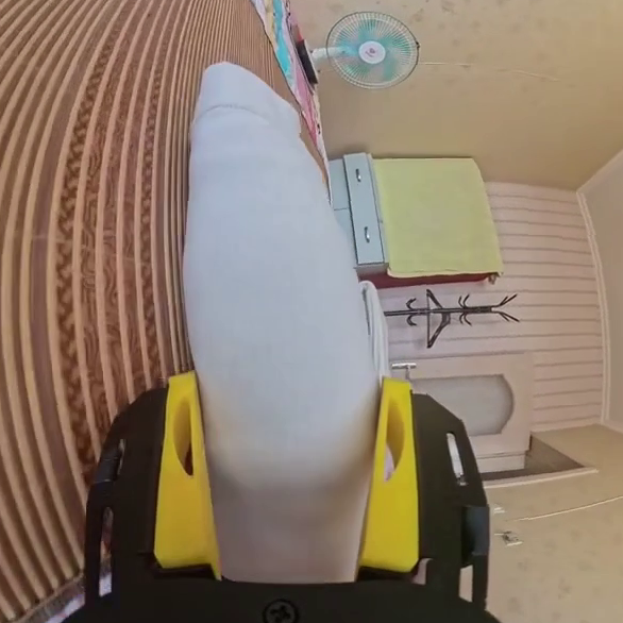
Along the camera's viewing axis, pixel (501, 439) is 241 centimetres out.
The estimated depth of pixel (393, 224) from the camera is 234 centimetres.
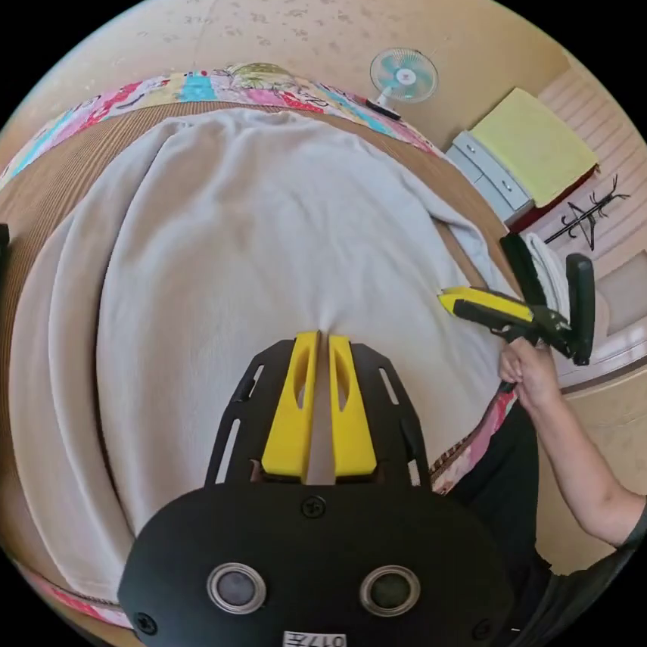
Along the camera's viewing axis, pixel (461, 191) is 68 centimetres out.
The estimated depth of pixel (480, 487) from the camera is 26 centimetres.
